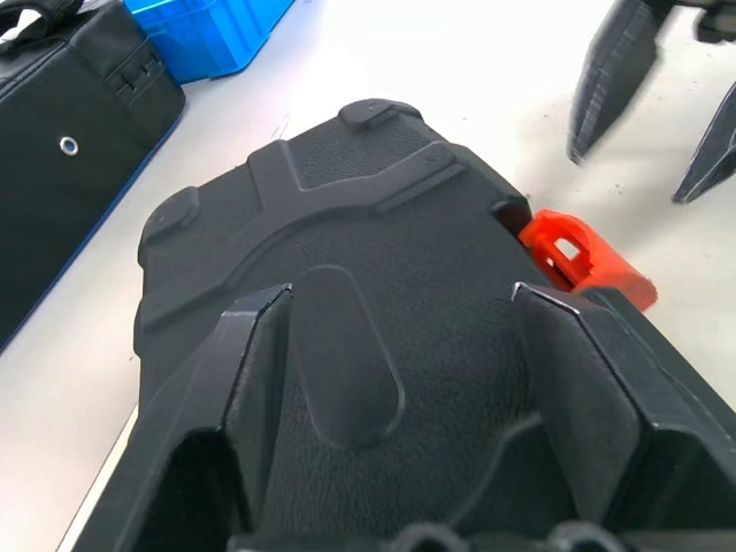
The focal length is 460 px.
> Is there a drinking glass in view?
No, there is no drinking glass in view.
> which of the spot at <380, 265> and the spot at <63, 253> does the camera see from farther away
the spot at <63, 253>
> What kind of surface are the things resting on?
A flat, whitish surface with a few marks.
> Tell me the distance from the camera to the spot at <179, 346>. No need to be exact.
15 cm
> Measure the straight-line distance from the spot at <380, 265> to the spot at <551, 262>. No need to be exact.
5 cm
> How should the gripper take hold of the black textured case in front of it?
Grip it firmly by opposite sides.
